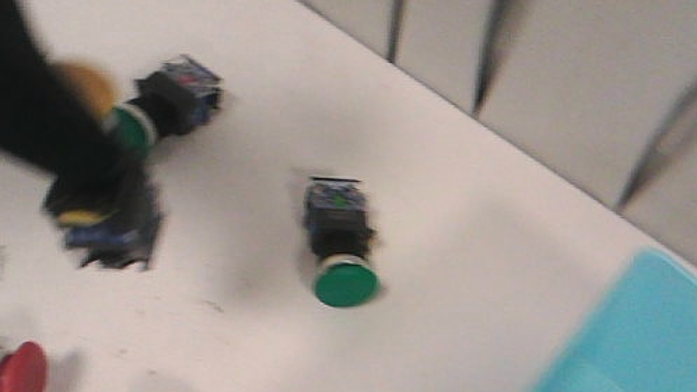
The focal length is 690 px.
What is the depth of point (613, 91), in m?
0.431
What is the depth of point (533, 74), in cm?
46.1
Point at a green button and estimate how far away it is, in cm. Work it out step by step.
Location: (346, 284)
Endpoints: (315, 284), (377, 284)
Apparent span = 377 - 315 = 62 px
True span ~ 3.6 cm
Distance from the camera = focal length * true span / apparent span = 690 * 3.6 / 62 = 40.1 cm
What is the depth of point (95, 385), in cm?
36.1
